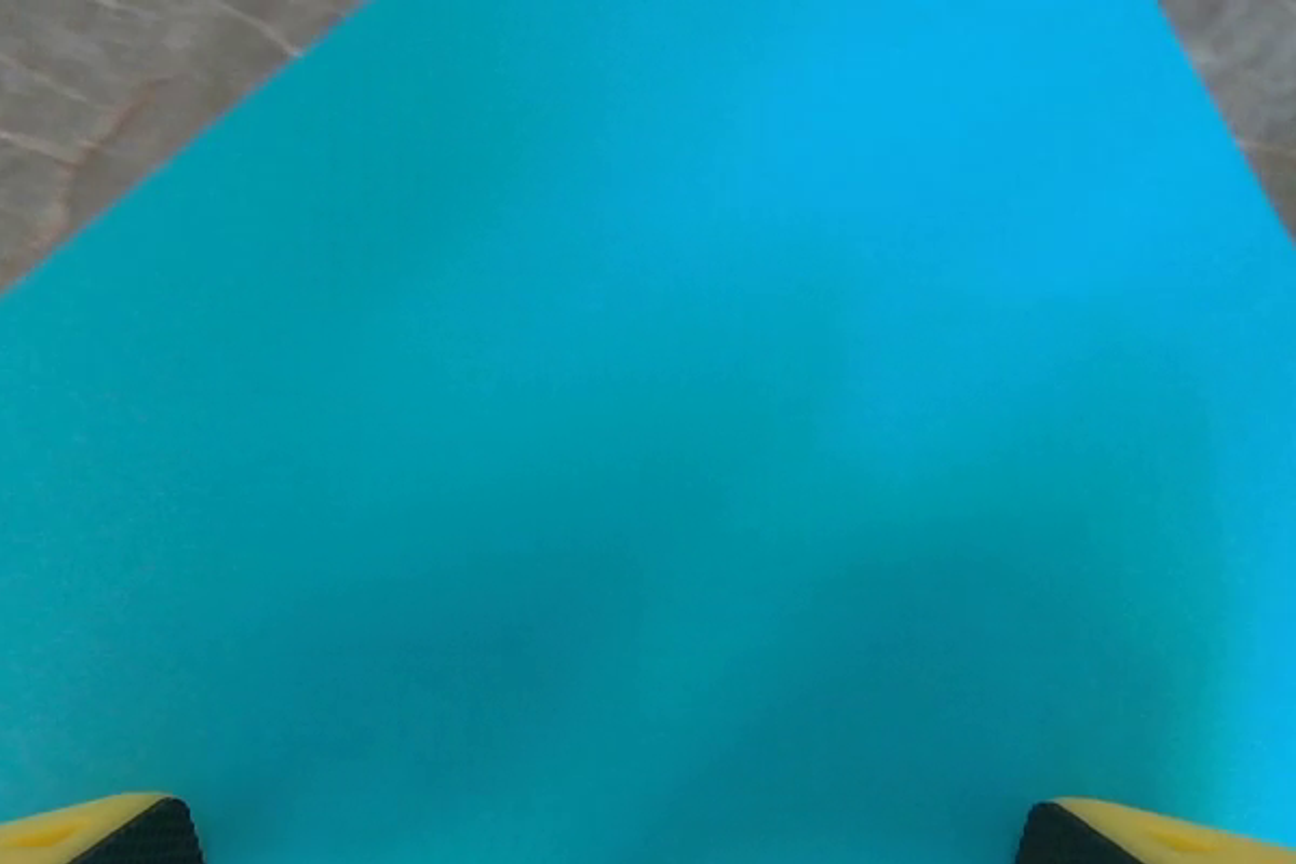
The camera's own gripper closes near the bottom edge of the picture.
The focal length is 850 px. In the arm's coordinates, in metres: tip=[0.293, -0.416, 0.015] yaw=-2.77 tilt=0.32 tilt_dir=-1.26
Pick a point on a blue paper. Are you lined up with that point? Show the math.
Blue paper: at (627, 469)
Where the gripper would land: (605, 827)
Offset right in the picture ~ 0.003 m
Offset up in the picture ~ 0.041 m
Picture right, in the arm's axes = (cos(yaw), sin(yaw)) = (cos(-2.77), sin(-2.77)) = (-0.932, -0.363)
Picture up, in the arm's axes = (-sin(yaw), cos(yaw)) = (0.363, -0.932)
Move = offset right * picture right + offset up * picture up = 0.003 * (-0.932, -0.363) + 0.041 * (0.363, -0.932) = (0.012, -0.039) m
New position = tip + move = (0.293, -0.416) + (0.012, -0.039) = (0.305, -0.455) m
Length of the move = sqrt(0.012**2 + (-0.039)**2) = 0.041 m
Lined up (within 0.02 m)? 0.041 >= 0.02, so no
